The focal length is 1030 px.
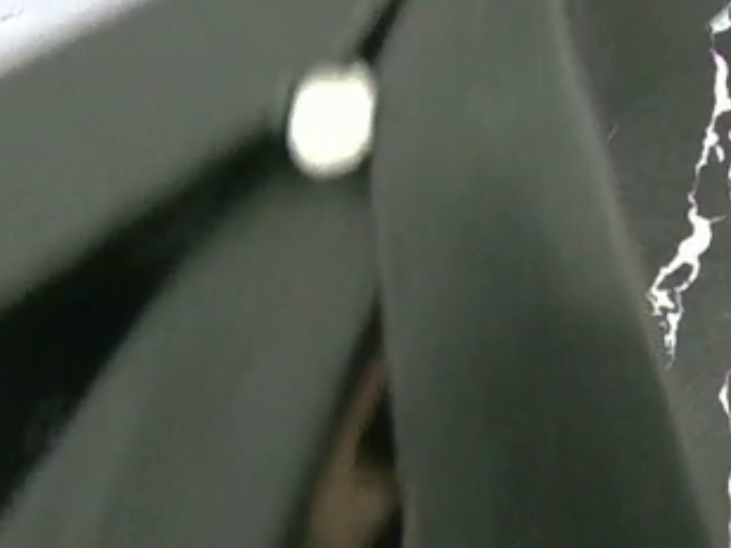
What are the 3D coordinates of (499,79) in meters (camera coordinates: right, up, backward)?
(0.011, 0.016, -0.086)

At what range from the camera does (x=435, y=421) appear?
8.4 centimetres

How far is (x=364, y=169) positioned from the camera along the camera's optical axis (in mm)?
90

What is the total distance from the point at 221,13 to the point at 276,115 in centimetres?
1.2

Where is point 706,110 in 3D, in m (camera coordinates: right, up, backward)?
(0.128, 0.063, -0.374)

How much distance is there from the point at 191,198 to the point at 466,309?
0.082 feet

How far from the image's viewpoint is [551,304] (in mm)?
83

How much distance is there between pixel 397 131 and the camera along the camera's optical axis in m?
0.087

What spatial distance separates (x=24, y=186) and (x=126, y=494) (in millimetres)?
27

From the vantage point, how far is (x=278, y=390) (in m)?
0.089

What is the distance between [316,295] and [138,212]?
0.052ft

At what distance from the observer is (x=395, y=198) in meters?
0.086

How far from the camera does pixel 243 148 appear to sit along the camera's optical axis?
0.090 meters

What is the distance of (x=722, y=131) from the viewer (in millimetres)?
367

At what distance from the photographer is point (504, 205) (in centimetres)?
8.4

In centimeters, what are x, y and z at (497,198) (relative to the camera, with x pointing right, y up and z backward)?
(1.1, 0.6, -8.4)

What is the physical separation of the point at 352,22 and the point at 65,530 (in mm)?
48
